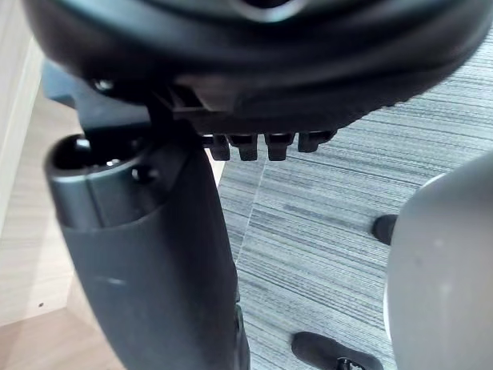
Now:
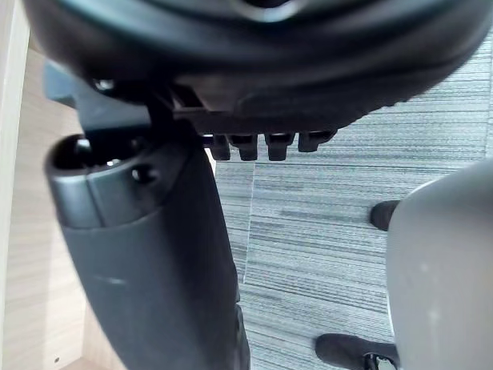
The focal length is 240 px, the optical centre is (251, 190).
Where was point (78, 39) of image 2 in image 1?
on the gripper
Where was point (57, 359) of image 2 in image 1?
[41, 304]
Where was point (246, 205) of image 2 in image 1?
[252, 192]
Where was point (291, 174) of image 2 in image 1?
[302, 170]
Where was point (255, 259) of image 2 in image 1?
[250, 246]
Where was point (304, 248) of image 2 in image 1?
[300, 245]
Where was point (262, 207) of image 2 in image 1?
[267, 197]
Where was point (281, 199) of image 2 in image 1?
[287, 193]
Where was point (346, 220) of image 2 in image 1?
[347, 226]
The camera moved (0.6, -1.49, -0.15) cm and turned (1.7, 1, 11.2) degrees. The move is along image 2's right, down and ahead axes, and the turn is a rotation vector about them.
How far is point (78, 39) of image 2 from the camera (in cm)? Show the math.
Same point in image 1: it moves with the camera, so can't triangulate
Depth ≈ 4.2 cm
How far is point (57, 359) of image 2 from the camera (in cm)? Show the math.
Same point in image 1: (41, 304)
Lens distortion: too large to triangulate
Depth ≈ 64.2 cm
